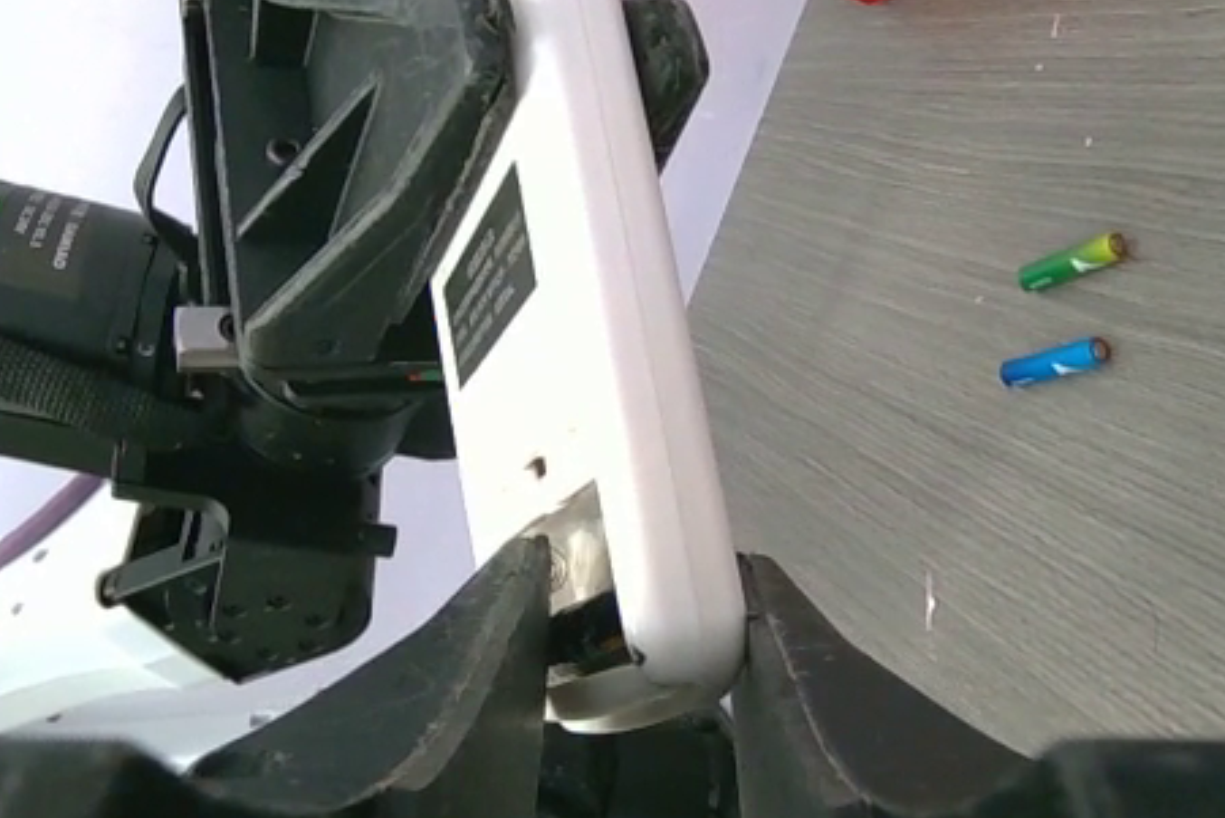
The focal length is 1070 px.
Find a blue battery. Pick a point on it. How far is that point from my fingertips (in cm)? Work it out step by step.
Where the fingertips would meet: at (639, 573), depth ≈ 14.9 cm
Blue battery: at (1079, 357), depth ≈ 36.7 cm
Forward = object depth − fingertip depth = 36.7 − 14.9 = 21.8 cm
Right of the fingertips ≈ 14.8 cm
Down from the fingertips ≈ -4.8 cm
Total distance = √(forward² + right² + down²) = √(21.8² + 14.8² + (-4.8)²) = 26.8 cm
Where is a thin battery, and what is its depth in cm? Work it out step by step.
Pixel: (1098, 254)
Opposite edges: (1019, 283), (1126, 243)
Apparent span = √((1126 − 1019)² + (283 − 243)²) = 114 px
Physical span ≈ 4.2 cm
Distance = focal length × physical span / apparent span = 1070 × 4.2 / 114 = 39.4 cm
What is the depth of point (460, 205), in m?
0.148
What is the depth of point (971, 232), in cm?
45.0
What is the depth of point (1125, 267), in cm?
37.2
